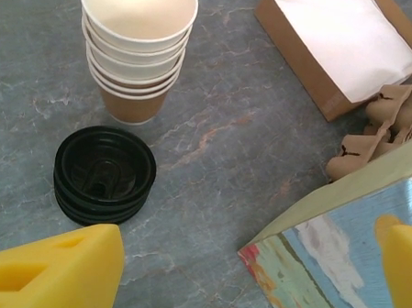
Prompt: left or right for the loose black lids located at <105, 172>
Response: Left.

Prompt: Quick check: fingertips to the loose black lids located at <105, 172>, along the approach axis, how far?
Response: ~210 millimeters.

